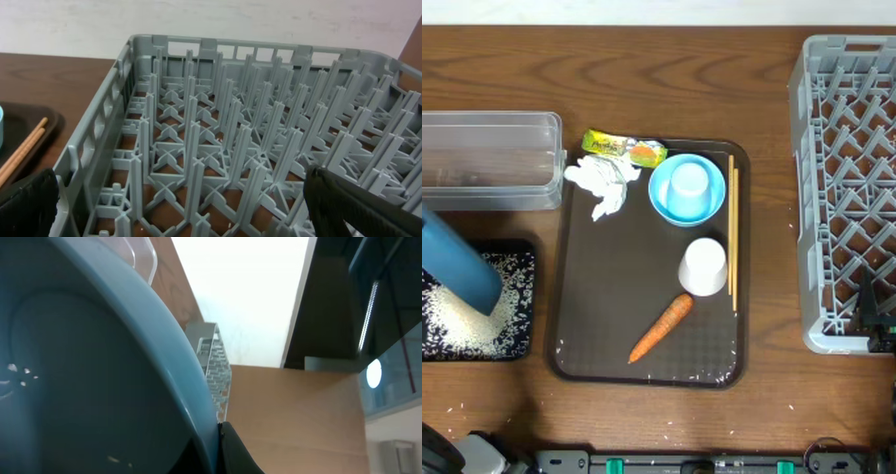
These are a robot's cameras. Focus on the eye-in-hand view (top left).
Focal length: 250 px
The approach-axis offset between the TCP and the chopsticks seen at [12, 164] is 16.5 centimetres.
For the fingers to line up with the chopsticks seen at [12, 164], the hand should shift 19.8 centimetres to the left.
